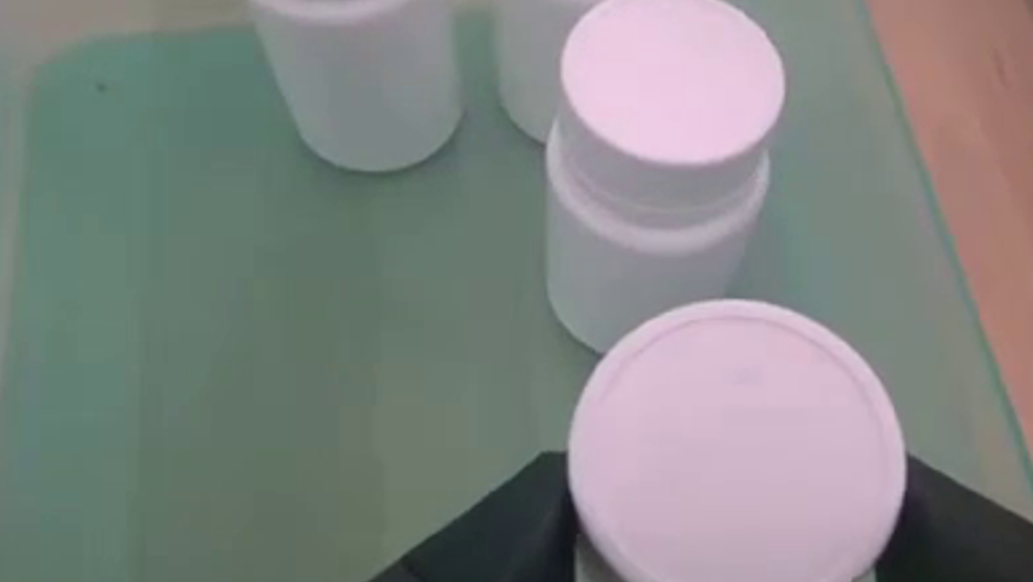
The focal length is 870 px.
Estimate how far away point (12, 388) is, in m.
0.165
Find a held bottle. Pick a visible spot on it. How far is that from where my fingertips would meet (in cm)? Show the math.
Where the fingertips would meet: at (717, 519), depth ~ 10.9 cm
Held bottle: at (735, 460), depth ~ 9.3 cm
Ahead = object depth - fingertip depth = 9.3 - 10.9 = -1.6 cm
Right of the fingertips ~ 0.0 cm
Down from the fingertips ~ -0.9 cm
Straight-line distance = sqrt(ahead**2 + right**2 + down**2) = sqrt((-1.6)**2 + 0.0**2 + (-0.9)**2) = 1.8 cm
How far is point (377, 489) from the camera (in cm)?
16.4
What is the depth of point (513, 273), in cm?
18.4
